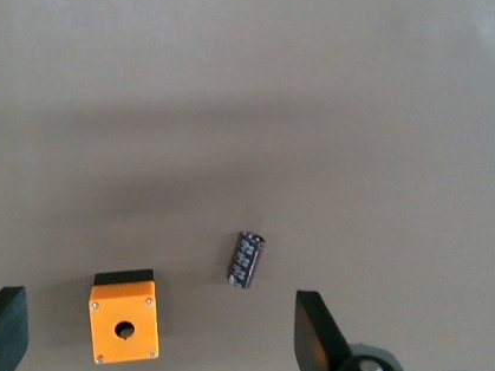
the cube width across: 73 millimetres
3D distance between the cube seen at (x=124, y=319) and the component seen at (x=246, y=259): 155 millimetres
